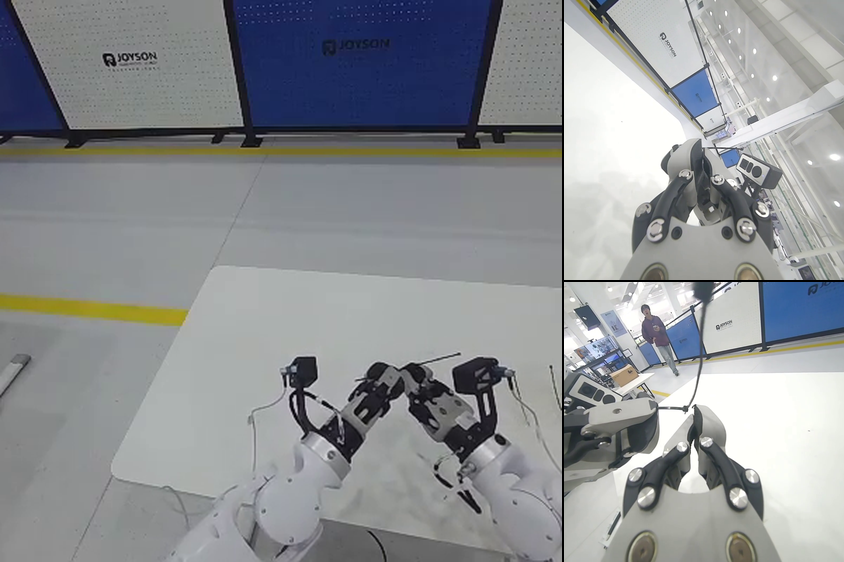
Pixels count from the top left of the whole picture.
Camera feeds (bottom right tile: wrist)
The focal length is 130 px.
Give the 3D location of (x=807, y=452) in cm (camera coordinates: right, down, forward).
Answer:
(17.7, 5.0, 21.8)

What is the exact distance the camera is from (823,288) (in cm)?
128.8

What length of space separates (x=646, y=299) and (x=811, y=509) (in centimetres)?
616.6

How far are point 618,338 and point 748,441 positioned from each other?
5.514 metres

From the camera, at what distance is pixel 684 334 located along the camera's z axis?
111.62 inches

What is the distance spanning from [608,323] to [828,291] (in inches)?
208.39

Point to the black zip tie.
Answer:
(699, 369)

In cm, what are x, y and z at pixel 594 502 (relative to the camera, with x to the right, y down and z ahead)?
(-108.7, 80.3, 114.8)

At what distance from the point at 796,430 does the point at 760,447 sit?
0.079 m

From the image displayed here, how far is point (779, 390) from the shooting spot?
1.135ft

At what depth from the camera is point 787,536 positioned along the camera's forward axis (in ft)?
0.518

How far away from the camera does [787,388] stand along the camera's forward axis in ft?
1.116

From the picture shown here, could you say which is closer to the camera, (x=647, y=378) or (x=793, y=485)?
(x=793, y=485)

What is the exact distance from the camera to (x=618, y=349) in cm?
174.1

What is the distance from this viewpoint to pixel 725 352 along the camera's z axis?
2552mm

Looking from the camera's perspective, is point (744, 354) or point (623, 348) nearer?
point (744, 354)

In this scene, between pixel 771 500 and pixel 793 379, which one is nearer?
pixel 771 500

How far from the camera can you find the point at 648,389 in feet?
6.937
